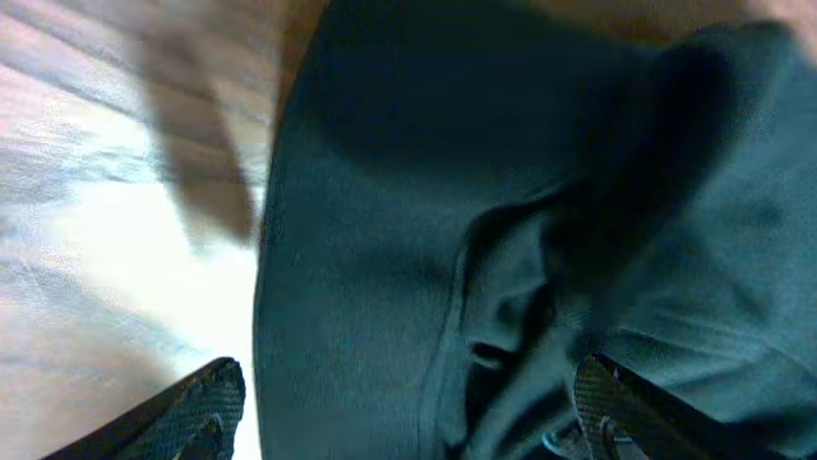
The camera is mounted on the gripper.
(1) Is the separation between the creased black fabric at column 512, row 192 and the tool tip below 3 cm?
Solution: No.
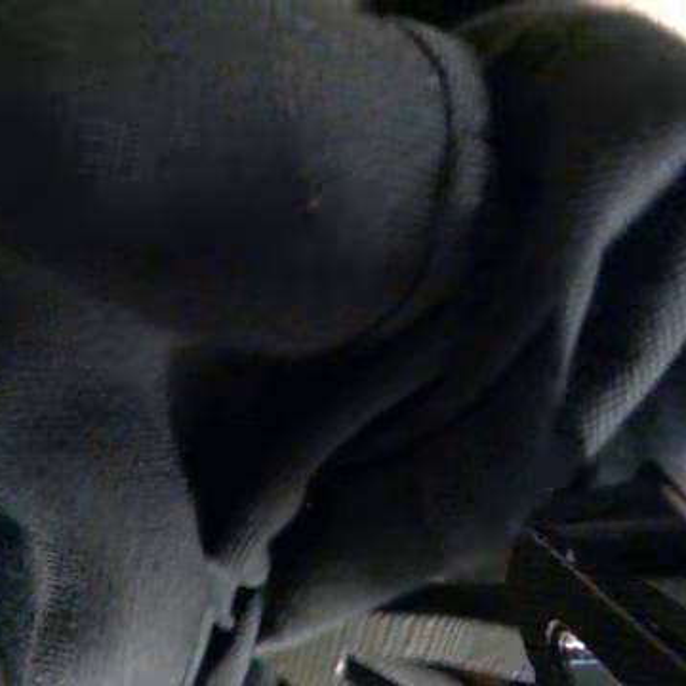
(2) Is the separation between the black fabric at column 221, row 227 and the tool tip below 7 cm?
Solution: Yes.
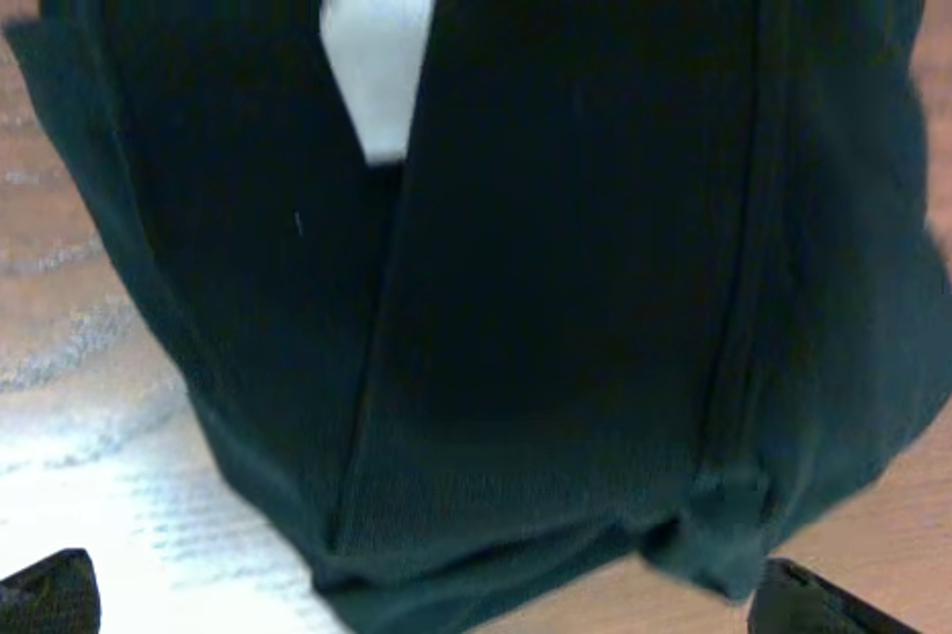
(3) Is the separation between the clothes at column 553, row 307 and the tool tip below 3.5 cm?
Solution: No.
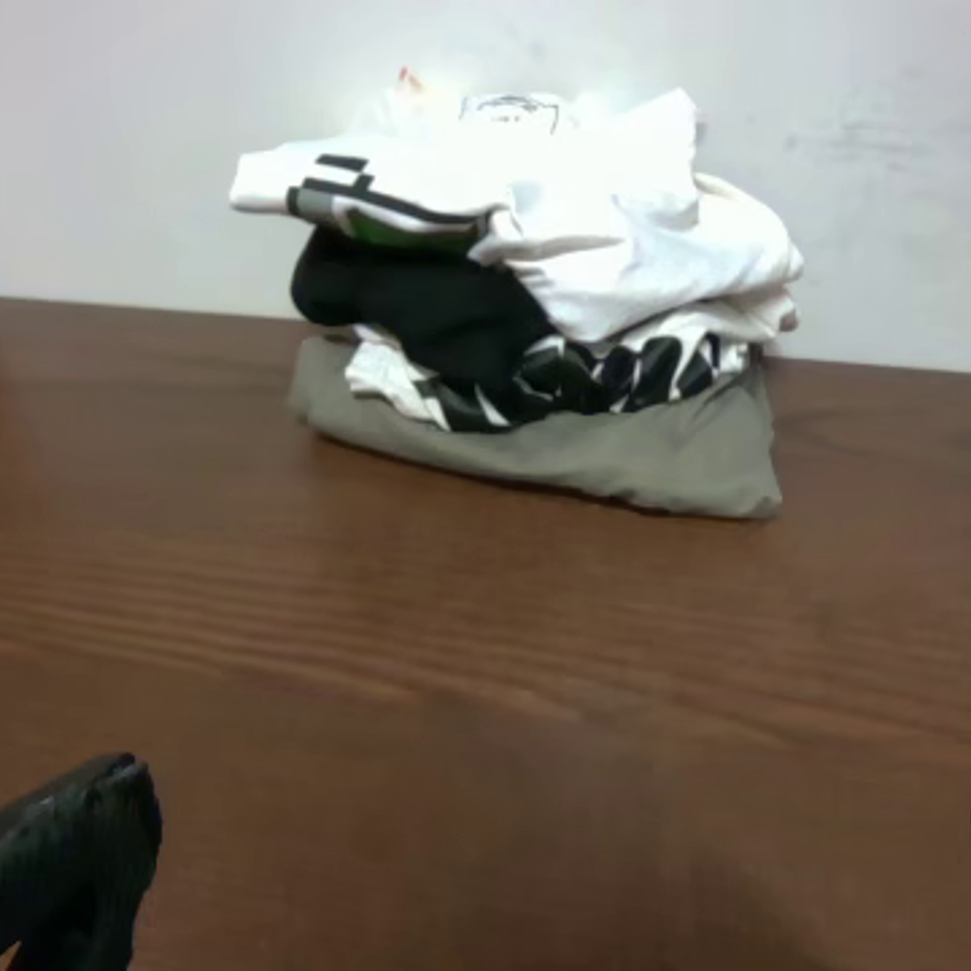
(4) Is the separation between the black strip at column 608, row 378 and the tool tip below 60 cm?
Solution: Yes.
